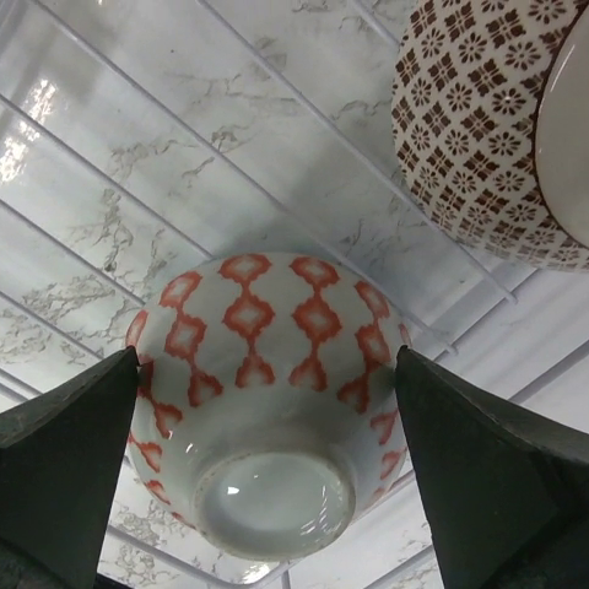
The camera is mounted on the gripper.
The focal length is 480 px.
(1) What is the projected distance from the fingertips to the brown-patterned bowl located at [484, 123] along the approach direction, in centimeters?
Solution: 2.2 cm.
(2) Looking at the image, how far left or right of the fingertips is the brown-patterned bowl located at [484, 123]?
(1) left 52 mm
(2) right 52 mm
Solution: 2
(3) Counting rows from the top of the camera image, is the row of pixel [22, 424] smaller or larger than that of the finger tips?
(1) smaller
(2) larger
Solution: 2
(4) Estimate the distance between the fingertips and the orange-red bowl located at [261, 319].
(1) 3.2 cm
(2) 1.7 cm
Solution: 2
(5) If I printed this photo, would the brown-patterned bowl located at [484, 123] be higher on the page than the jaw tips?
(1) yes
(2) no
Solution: 1
